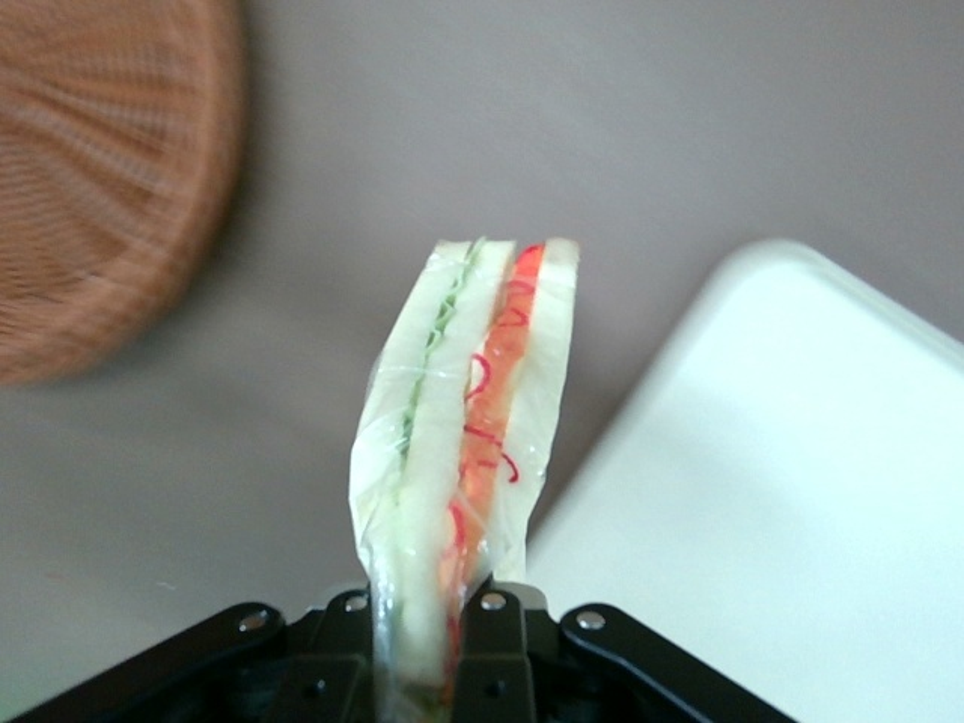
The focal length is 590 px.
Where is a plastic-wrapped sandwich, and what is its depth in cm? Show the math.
Pixel: (449, 452)
Edge pixels: (353, 453), (537, 494)
Apparent span = √((537 - 353)² + (494 - 453)²) = 189 px
Physical span ≈ 4.3 cm
Distance from the camera = focal length · physical span / apparent span = 590 · 4.3 / 189 = 13.4 cm
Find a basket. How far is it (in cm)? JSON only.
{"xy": [122, 98], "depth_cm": 27.7}
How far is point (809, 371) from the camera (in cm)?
29.9
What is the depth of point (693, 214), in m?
0.286
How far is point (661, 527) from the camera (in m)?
0.326
